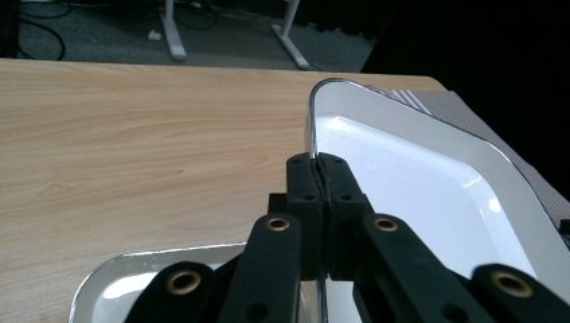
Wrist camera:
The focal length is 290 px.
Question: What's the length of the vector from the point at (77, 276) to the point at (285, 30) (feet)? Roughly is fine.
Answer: 6ft.

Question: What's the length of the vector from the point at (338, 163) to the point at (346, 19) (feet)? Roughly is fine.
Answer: 9ft.

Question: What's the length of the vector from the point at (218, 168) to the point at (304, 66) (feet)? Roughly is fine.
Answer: 5ft.

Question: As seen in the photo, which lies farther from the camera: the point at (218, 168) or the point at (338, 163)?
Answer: The point at (218, 168).

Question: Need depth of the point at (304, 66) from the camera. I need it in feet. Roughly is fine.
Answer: 6ft.

